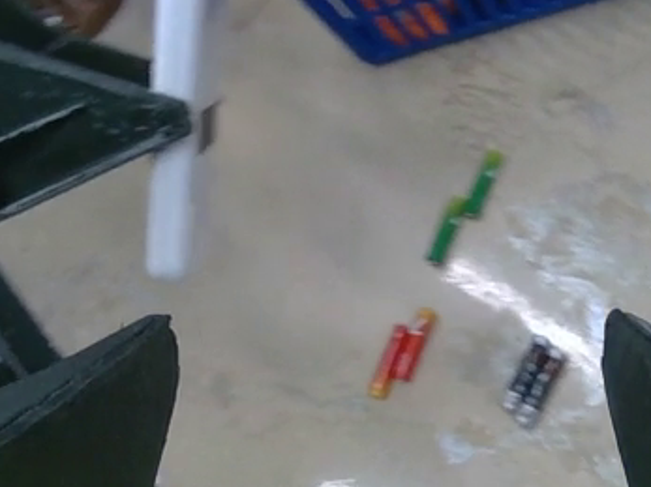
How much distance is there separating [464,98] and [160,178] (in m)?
0.264

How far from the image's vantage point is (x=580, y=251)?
397 mm

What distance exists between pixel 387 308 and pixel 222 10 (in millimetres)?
222

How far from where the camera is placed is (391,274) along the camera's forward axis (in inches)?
17.74

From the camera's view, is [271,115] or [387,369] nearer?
[387,369]

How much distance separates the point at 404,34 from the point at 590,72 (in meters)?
0.126

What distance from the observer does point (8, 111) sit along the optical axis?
267mm

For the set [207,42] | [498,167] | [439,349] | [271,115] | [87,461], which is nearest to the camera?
[87,461]

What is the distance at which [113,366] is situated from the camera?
4.71 inches

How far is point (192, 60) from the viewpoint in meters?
0.263

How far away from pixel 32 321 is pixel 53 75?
0.372 metres

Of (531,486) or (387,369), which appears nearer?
(531,486)

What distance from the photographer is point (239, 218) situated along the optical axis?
0.531 m

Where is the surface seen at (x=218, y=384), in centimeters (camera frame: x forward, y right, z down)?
(47.8, -6.7, 9.0)

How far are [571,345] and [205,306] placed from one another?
24.9cm

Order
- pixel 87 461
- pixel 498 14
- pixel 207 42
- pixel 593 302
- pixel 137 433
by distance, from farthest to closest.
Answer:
pixel 498 14 > pixel 593 302 > pixel 207 42 > pixel 137 433 > pixel 87 461

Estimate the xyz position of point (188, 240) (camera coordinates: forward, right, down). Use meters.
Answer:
(0.282, -0.051, -0.001)

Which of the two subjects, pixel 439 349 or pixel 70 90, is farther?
pixel 439 349

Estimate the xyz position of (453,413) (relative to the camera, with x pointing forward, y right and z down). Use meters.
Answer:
(0.395, 0.069, 0.092)

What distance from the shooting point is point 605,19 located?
0.453 metres

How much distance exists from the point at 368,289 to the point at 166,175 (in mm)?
204

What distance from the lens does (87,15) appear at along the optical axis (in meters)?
0.518

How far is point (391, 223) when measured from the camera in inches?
18.36
